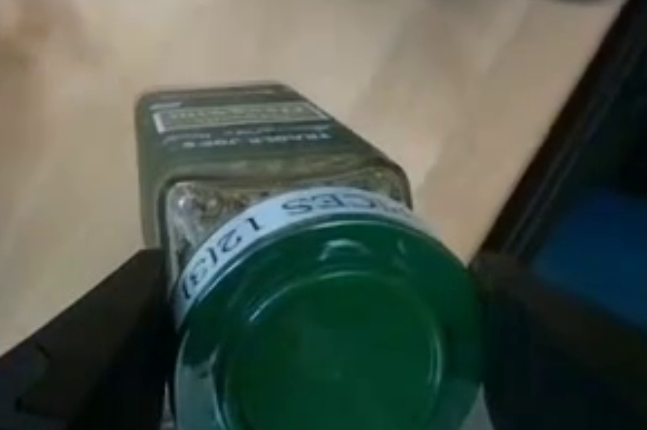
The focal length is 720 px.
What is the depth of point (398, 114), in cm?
30.4
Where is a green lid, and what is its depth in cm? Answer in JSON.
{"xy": [210, 391], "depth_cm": 9.0}
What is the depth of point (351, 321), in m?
0.091
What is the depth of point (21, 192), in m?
0.260
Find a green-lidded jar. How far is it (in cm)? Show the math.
Position in the image: (320, 346)
Endpoints: (173, 313), (476, 296)
Span in the image = √((476 - 173)² + (313 - 296)²) = 303 px
True span ≈ 4.0 cm
Distance = focal length · true span / span in the image = 720 · 4.0 / 303 = 9.5 cm
